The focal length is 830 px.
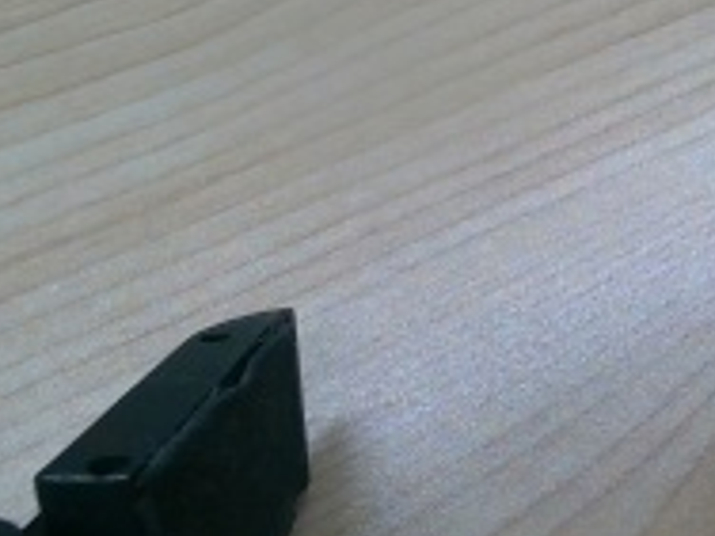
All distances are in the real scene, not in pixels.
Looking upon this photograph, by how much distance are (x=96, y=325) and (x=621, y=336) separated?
71 millimetres

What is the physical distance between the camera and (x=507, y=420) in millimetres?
103

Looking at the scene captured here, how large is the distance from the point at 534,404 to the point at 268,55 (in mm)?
76

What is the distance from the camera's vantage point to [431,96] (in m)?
0.134

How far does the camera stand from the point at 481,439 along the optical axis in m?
0.102

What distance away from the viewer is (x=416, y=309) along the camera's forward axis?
0.114 metres

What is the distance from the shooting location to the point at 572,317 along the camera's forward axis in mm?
109

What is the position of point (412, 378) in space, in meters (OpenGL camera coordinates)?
(0.007, -0.014, -0.108)

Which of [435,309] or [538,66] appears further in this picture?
[538,66]

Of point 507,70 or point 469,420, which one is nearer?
point 469,420

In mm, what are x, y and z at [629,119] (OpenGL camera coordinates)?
(43, 23, -125)

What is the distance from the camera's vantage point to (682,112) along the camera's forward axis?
124 mm

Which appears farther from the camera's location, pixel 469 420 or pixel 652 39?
pixel 652 39

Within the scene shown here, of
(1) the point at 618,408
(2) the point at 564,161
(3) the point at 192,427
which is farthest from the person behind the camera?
(2) the point at 564,161

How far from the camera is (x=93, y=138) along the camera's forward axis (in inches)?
5.48

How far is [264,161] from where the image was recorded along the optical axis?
0.432 feet

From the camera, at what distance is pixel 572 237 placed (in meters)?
0.116

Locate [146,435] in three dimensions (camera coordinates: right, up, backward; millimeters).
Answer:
(-16, -13, -69)

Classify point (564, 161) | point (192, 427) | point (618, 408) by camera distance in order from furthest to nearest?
point (564, 161) > point (618, 408) > point (192, 427)

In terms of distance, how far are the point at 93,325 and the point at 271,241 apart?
0.026 metres
